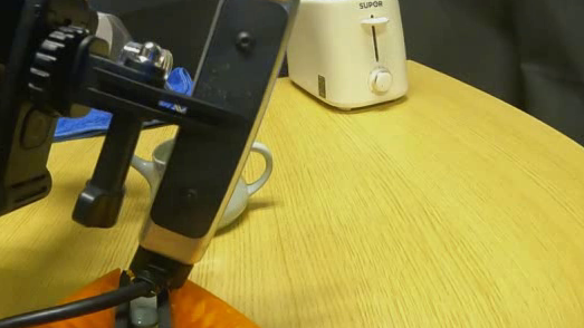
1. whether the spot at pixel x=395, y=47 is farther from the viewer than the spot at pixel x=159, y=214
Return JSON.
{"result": true}
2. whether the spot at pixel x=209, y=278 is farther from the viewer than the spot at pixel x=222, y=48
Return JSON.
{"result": true}
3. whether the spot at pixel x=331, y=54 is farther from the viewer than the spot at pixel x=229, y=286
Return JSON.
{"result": true}
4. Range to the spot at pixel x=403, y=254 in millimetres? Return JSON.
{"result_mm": 226}
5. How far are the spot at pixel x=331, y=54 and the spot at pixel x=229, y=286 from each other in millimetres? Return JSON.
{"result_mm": 335}
